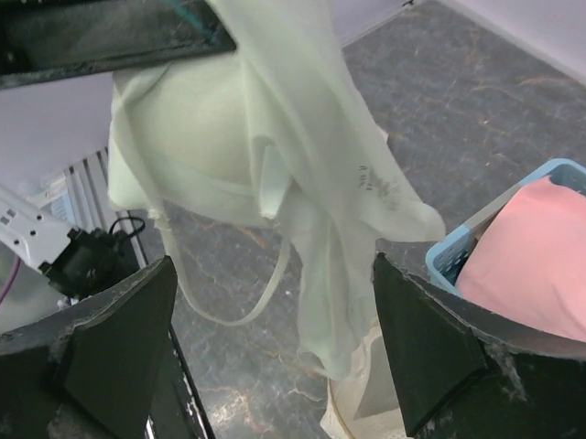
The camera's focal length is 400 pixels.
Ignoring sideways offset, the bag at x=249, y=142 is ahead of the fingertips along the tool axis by 1.6 inches.
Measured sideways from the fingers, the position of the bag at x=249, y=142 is 0.4 inches to the left.
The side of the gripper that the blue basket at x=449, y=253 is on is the right.
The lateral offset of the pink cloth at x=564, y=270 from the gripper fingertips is 11.0 inches to the right.
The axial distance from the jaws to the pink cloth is 4.8 inches.
